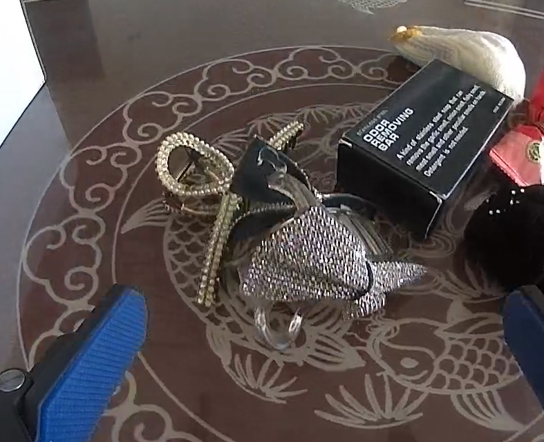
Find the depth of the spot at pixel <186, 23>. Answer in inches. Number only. 13.0
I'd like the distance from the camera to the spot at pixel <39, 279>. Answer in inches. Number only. 7.5
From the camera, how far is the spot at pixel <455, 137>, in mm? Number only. 196
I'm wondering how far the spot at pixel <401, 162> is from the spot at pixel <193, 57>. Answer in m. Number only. 0.189
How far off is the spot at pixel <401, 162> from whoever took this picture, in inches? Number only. 7.3
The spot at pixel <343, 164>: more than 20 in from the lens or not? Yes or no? No
